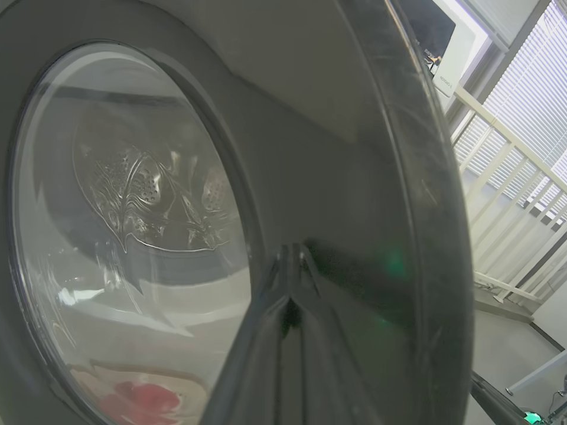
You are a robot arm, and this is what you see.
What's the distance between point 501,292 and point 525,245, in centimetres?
I'd say 42.2 centimetres.
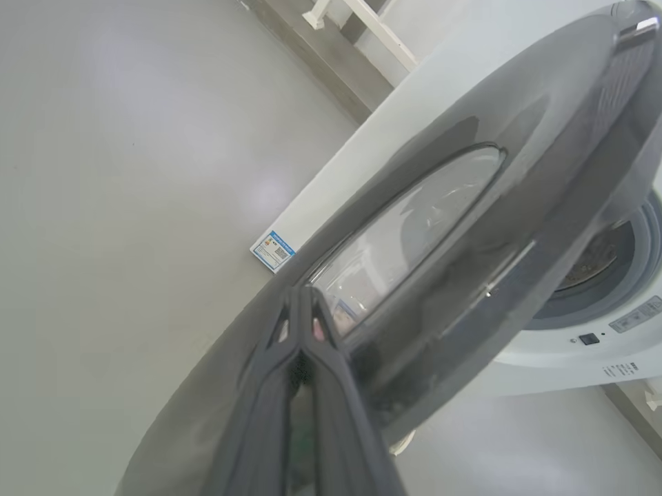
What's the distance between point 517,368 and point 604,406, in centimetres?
I'd say 133.1 centimetres.
